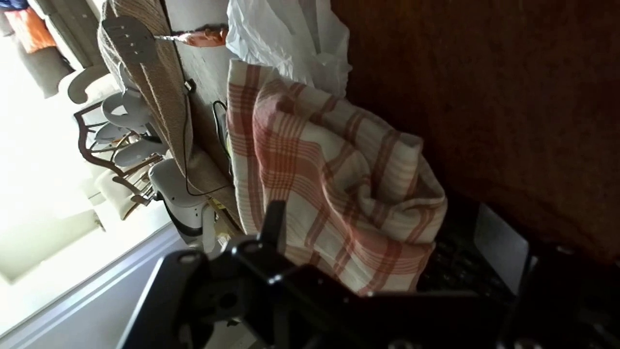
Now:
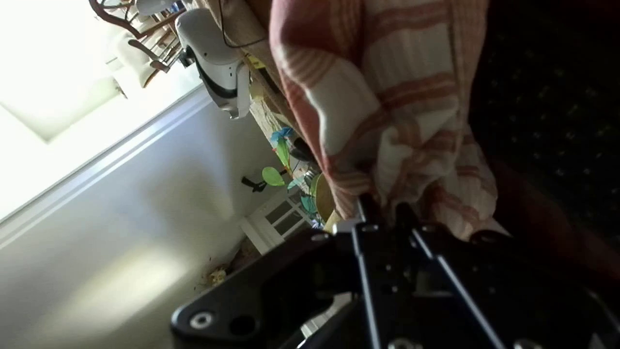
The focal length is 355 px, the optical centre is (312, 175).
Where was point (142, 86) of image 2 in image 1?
[122, 218]
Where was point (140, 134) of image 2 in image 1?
[110, 270]
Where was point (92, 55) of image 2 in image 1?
[76, 191]
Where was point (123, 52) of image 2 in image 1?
[106, 187]
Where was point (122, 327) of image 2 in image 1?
out of view
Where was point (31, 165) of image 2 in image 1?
out of view
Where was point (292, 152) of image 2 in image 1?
hidden
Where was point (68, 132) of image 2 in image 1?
[36, 269]
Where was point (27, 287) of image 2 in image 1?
out of view
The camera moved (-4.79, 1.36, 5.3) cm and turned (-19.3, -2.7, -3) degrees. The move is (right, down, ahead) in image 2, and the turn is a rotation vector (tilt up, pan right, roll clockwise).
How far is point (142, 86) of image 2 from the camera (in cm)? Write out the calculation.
Same point in image 1: (122, 218)
Lens distortion: small
With the camera's turn undone = (122, 218) rotated by (19.3, 2.7, 3) degrees = (141, 88)
Parallax in y = 88 - 86 = 2 px, too small to triangulate
Depth ≈ 424.8 cm
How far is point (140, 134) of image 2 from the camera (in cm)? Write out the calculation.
Same point in image 1: (110, 270)
Lens distortion: small
With the camera's turn undone = (110, 270) rotated by (19.3, 2.7, 3) degrees = (135, 138)
Parallax in x = 135 - 140 = -5 px, too small to triangulate
Depth ≈ 180.5 cm
